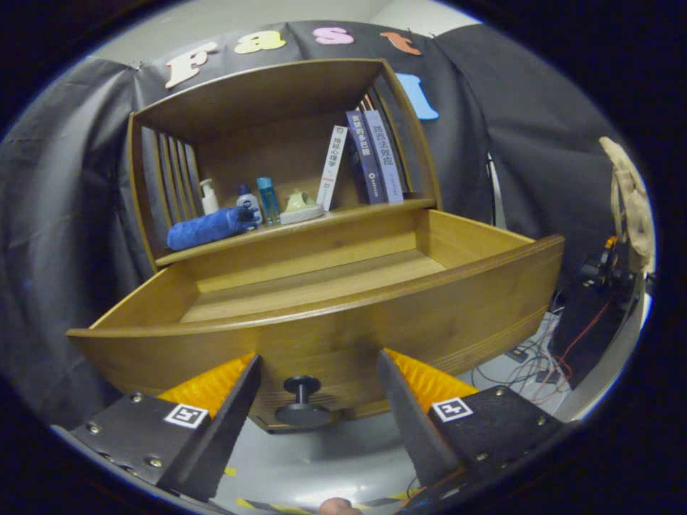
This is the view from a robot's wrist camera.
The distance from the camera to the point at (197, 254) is 34.4 centimetres.
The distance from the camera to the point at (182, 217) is 45.5 centimetres.
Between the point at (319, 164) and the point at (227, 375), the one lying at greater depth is the point at (319, 164).
